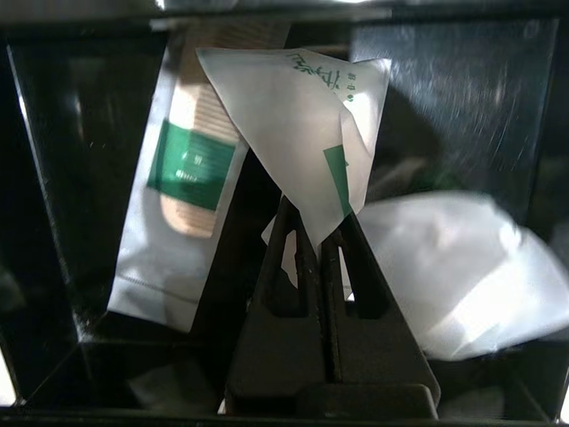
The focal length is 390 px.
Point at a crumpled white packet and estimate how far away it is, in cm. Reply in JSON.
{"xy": [470, 273], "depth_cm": 12.2}
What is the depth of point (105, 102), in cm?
14.7
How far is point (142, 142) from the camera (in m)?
0.149
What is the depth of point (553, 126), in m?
0.128
